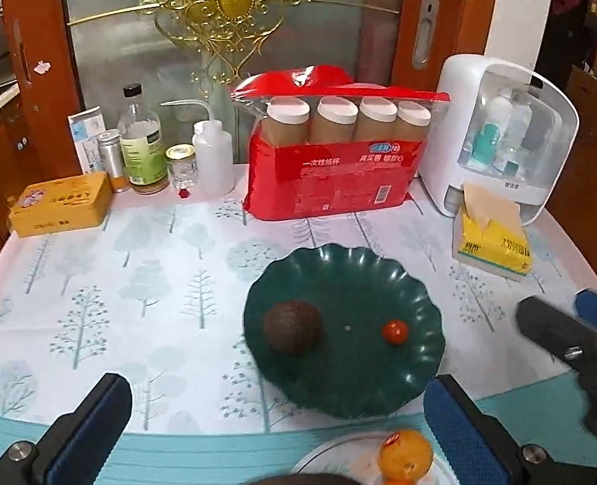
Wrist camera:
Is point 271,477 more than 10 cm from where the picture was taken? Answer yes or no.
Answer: Yes.
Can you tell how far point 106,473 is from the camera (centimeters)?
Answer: Maybe 25 cm.
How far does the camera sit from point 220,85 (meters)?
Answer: It's 0.60 m away.
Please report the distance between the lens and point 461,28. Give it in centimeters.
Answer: Roughly 53 cm from the viewpoint.
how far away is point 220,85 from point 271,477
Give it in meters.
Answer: Around 0.62 m.
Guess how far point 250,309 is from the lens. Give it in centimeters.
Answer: That's 39 cm.
